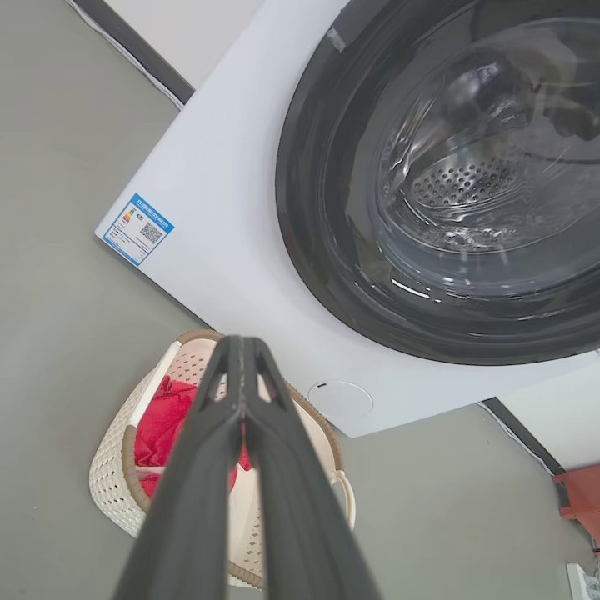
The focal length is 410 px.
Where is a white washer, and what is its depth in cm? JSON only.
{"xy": [192, 222], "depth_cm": 54.3}
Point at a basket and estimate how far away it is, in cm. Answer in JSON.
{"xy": [121, 498], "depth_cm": 38.4}
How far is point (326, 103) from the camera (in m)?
0.379
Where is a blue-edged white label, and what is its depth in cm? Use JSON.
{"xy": [139, 230], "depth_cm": 58.0}
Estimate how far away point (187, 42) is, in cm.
94.0
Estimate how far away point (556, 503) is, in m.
1.318
